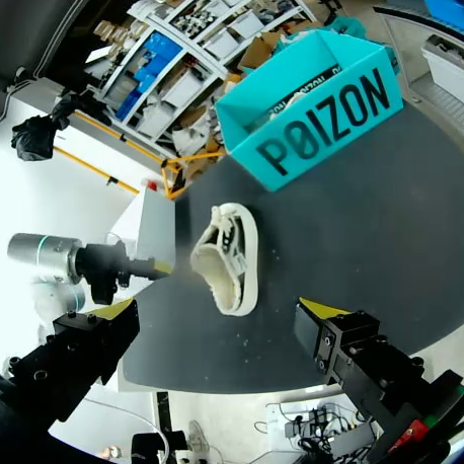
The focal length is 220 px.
### After a quarter turn clockwise of the image, which of the teal shoebox or the sneaker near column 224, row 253 lies closer to the right edge? Format: JSON
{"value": "the teal shoebox"}

### With y measured downward from the top of the image, whose center has the lower y number, the sneaker or the teal shoebox? Format: JSON
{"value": "the teal shoebox"}

